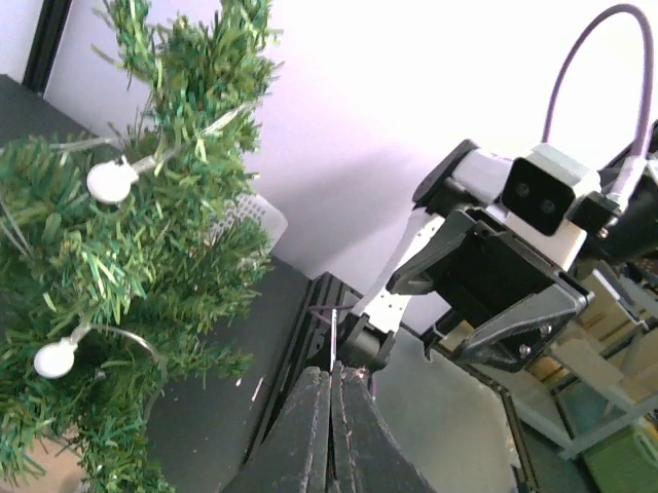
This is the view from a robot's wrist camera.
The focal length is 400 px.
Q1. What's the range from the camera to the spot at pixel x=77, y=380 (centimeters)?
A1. 21.9

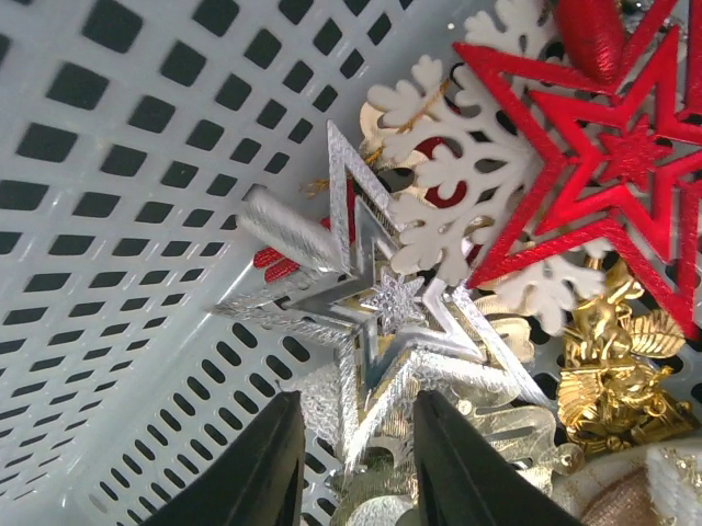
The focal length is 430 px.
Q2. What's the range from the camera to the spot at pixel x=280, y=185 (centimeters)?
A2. 12.0

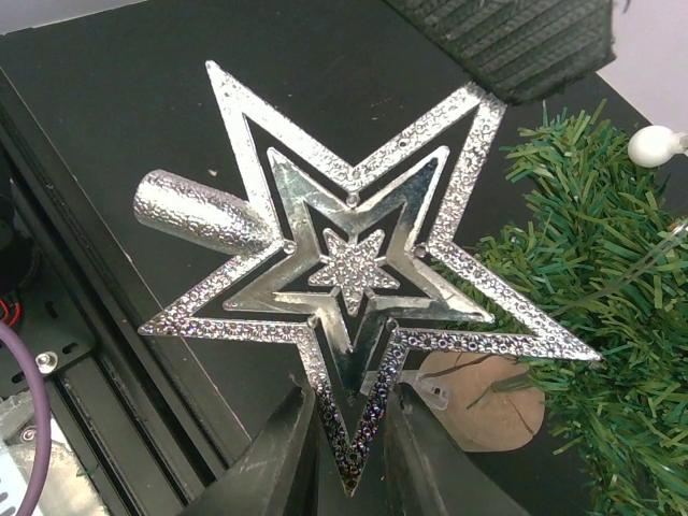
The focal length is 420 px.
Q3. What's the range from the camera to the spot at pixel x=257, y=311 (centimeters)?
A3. 8.6

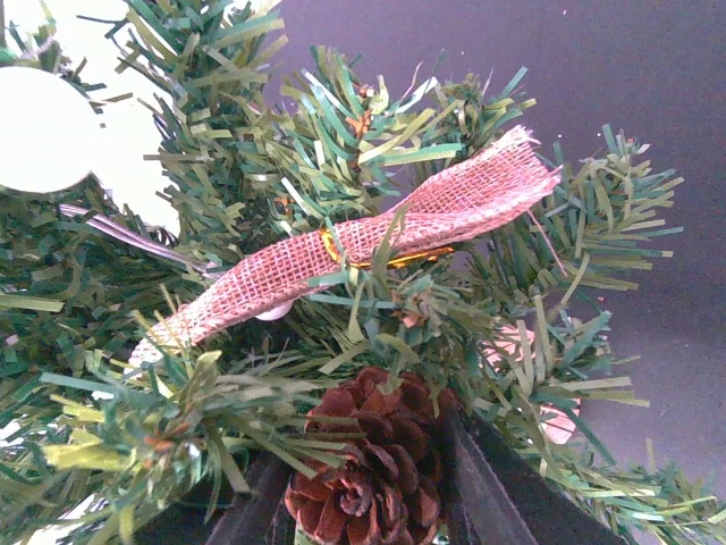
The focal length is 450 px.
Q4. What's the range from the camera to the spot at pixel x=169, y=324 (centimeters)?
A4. 9.4

